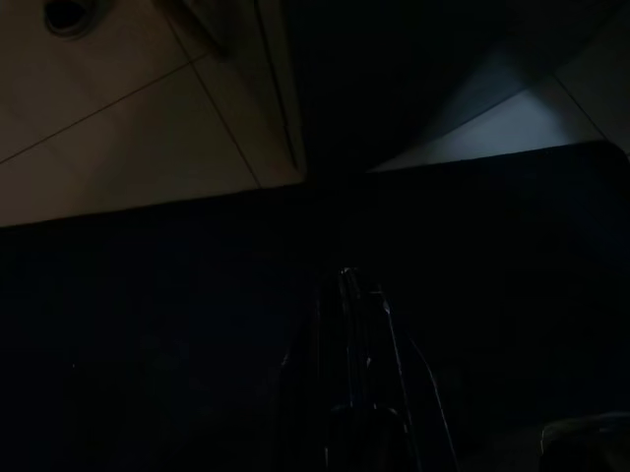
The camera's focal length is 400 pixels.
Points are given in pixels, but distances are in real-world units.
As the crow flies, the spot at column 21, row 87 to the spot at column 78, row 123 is 0.155 meters.
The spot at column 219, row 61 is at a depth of 0.770 meters.
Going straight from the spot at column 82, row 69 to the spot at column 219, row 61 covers 0.294 meters.
